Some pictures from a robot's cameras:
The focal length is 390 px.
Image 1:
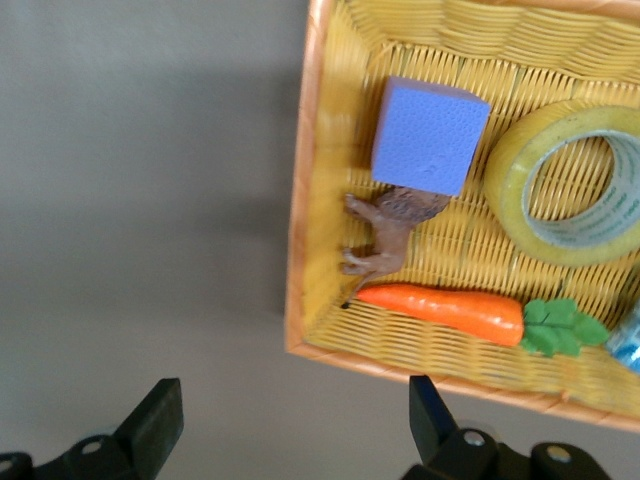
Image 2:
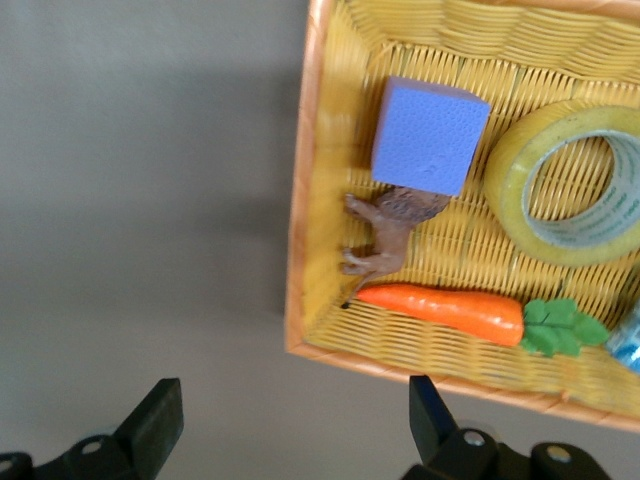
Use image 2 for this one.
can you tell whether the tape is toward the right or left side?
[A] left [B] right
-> B
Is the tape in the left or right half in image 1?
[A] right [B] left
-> A
